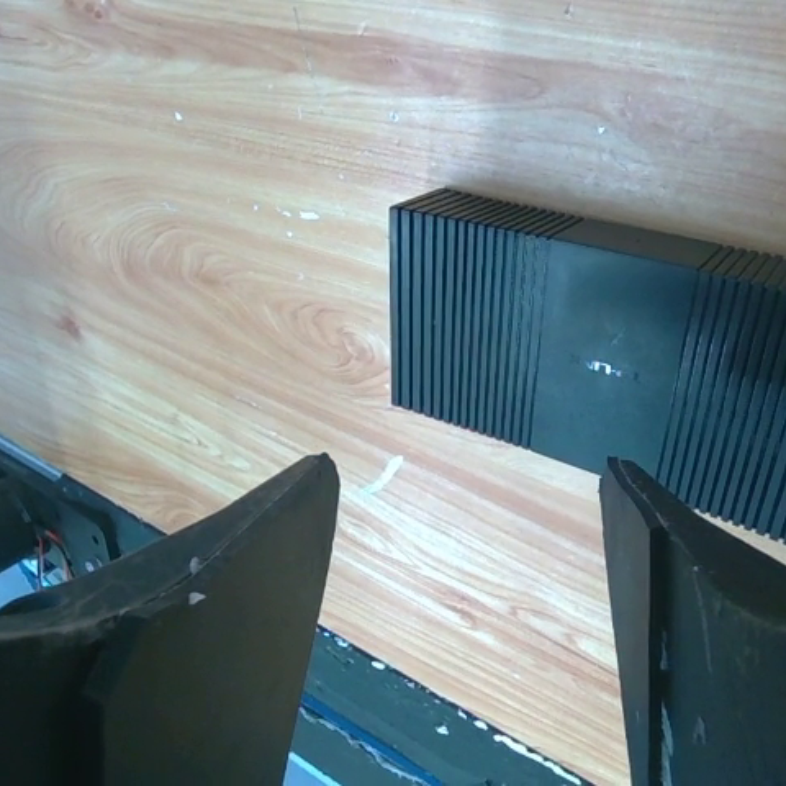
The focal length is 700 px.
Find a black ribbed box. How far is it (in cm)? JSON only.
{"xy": [652, 369], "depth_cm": 17.8}
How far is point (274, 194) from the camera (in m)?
0.257
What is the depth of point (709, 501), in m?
0.185
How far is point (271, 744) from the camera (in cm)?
10.5
